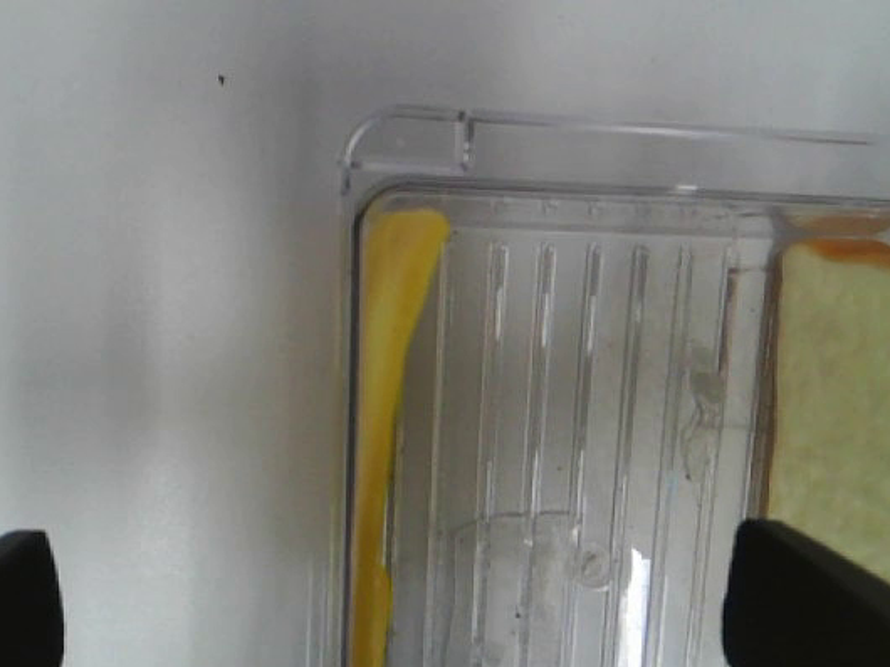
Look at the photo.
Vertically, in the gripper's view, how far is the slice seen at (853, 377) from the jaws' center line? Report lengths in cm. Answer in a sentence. The up/down move of the end effector in its own frame that lines it up with the slice seen at (853, 377) is 1.0 centimeters up.
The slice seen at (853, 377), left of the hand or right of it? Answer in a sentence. Horizontally, the slice seen at (853, 377) is offset from the gripper to the right.
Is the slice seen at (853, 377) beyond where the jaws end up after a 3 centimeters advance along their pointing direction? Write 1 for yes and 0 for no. 1
